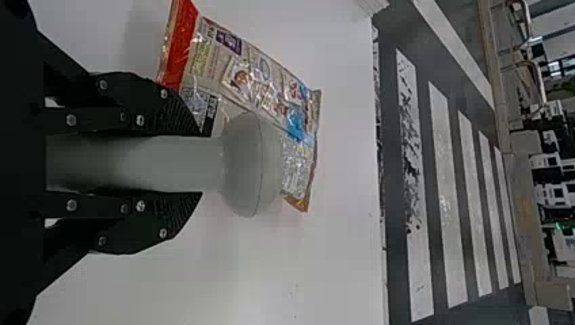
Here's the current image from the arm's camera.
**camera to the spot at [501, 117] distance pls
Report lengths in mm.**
5532 millimeters

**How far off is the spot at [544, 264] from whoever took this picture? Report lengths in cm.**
575.7 centimeters

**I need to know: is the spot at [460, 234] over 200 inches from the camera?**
no

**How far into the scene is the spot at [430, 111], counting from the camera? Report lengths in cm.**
303.6 centimeters

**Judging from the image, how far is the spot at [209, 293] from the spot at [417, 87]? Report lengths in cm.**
302.1 centimeters

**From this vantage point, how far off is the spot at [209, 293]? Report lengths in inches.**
11.5 inches

